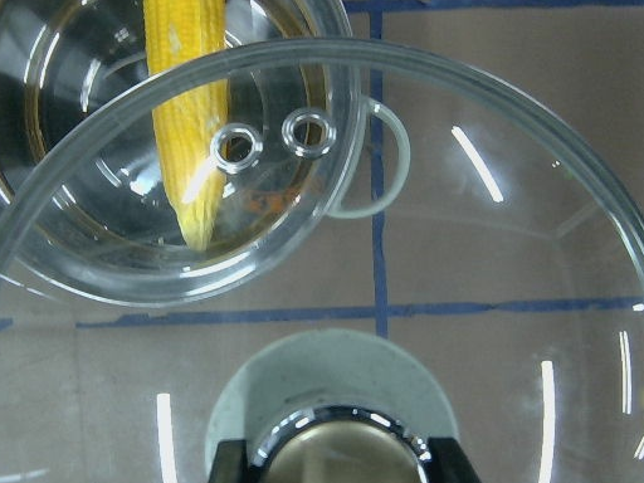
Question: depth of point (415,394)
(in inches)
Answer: 6.4 inches

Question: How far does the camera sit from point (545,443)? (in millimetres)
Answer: 502 millimetres

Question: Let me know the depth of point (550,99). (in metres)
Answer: 0.475 metres

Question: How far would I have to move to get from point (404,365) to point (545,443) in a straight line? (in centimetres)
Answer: 40.0 centimetres

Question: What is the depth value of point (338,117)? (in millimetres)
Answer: 340 millimetres

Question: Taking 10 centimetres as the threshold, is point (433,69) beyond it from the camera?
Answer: yep

